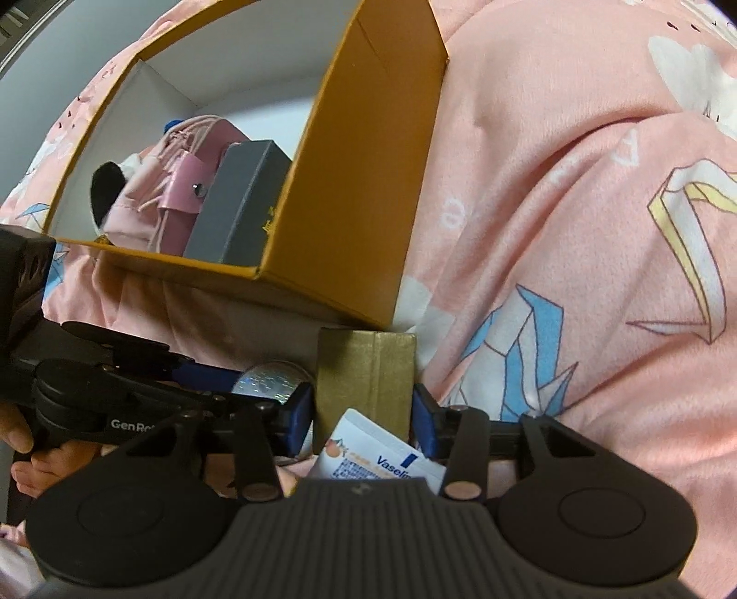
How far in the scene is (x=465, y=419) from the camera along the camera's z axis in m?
0.09

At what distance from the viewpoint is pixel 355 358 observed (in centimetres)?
12.7

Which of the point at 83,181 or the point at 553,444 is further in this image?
the point at 83,181

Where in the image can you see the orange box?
[359, 184]

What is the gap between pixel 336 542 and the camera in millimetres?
43

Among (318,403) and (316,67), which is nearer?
(318,403)

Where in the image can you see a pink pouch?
[152, 194]

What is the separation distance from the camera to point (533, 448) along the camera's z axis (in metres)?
0.07

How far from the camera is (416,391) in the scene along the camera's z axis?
124mm

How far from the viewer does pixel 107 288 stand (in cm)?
25.6

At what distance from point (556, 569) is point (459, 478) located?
0.03m

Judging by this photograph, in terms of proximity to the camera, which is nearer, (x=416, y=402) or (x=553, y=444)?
(x=553, y=444)

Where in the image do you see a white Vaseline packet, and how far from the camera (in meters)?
(378, 456), 0.107 meters

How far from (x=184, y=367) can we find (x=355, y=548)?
0.18 meters

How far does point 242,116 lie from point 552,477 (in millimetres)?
332

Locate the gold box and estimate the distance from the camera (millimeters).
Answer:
[364,378], 125 millimeters

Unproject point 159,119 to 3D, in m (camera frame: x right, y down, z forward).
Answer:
(-0.194, -0.190, 0.253)

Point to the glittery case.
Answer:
(272, 378)

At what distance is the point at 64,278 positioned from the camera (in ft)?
0.79

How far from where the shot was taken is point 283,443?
0.307 ft

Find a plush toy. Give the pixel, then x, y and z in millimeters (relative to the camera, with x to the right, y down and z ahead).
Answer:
[106, 189], at (-201, -99, 205)

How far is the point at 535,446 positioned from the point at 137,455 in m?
0.09

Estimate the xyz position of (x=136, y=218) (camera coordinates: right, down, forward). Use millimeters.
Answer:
(-146, -63, 184)
